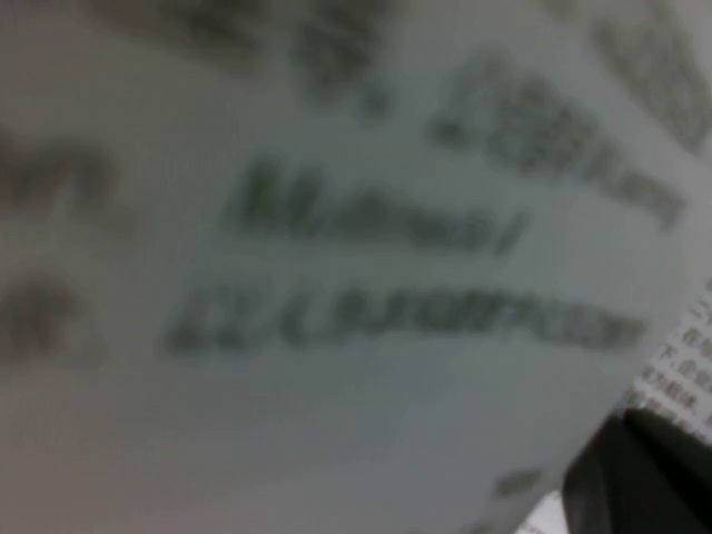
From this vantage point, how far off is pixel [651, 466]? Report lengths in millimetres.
95 millimetres or so.

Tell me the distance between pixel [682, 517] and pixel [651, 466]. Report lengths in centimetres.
Just about 1.2 centimetres.

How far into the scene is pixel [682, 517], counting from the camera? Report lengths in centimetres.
Around 8.3 centimetres.

